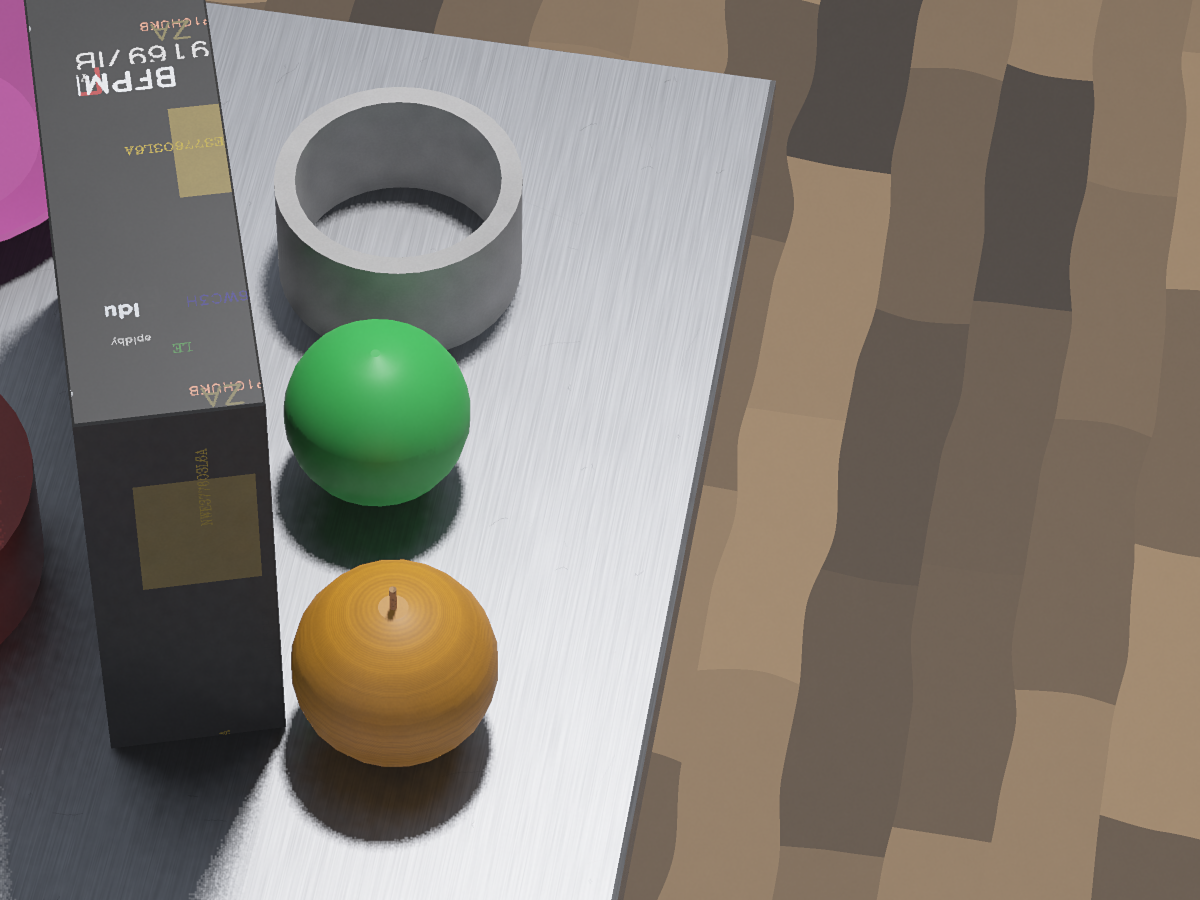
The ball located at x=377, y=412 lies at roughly 151 centimeters from the camera.
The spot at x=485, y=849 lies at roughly 147 centimeters from the camera.
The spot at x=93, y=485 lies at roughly 138 centimeters from the camera.
